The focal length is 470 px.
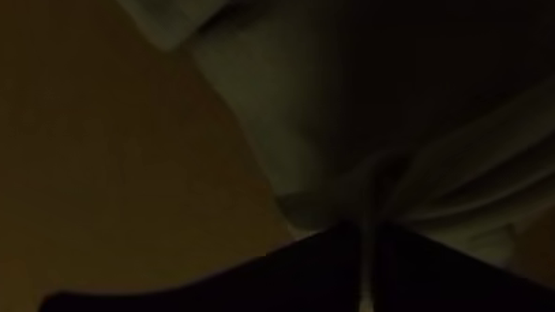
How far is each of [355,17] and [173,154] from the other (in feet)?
0.337

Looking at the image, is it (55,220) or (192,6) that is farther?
(55,220)

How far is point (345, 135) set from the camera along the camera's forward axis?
174 millimetres

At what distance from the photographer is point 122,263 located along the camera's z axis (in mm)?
222

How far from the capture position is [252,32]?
0.173m

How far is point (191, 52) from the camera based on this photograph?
18.9 centimetres

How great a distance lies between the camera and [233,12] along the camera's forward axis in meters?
0.172

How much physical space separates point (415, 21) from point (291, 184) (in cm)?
8.3

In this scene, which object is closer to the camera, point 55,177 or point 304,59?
point 304,59

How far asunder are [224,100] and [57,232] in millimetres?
116

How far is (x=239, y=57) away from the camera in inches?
6.97

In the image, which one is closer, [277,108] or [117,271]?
[277,108]

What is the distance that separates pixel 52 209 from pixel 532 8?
23.8 cm

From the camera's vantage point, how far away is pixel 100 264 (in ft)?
0.735

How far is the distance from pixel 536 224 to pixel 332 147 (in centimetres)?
11.2

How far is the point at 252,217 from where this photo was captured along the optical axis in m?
0.213

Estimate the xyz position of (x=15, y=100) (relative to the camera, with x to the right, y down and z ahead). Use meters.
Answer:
(-0.138, -0.025, 0.217)

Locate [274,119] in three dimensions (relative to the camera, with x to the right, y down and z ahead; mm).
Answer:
(-1, -14, 181)

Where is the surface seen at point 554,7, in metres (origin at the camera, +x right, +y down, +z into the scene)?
(0.103, -0.055, 0.149)

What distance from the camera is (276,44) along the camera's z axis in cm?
17.2

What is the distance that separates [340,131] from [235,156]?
54 millimetres
